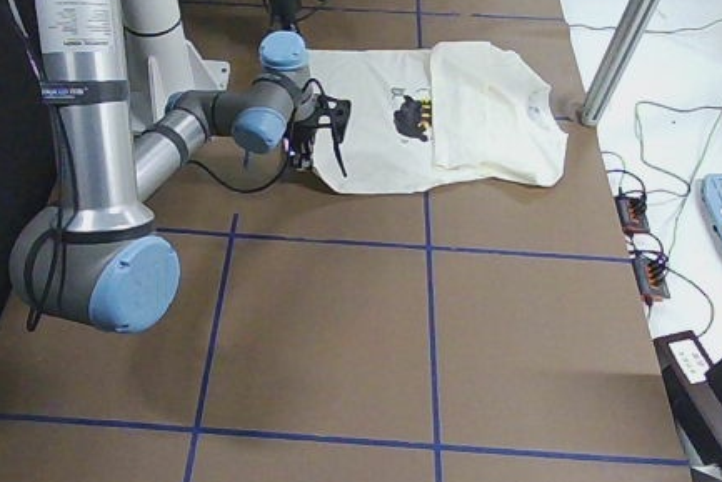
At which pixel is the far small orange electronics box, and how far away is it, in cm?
(631, 209), 138.2 cm
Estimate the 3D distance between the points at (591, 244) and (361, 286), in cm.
48.0
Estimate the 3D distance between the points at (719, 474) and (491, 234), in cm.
57.4
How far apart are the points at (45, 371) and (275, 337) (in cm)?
40.8
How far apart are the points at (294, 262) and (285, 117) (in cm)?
33.3
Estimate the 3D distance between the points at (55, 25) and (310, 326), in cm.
67.6
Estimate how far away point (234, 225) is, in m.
1.27
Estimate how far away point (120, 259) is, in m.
0.67
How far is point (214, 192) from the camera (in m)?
1.32
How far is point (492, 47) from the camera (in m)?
1.58
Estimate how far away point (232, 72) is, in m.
1.53
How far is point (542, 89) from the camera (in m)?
1.50
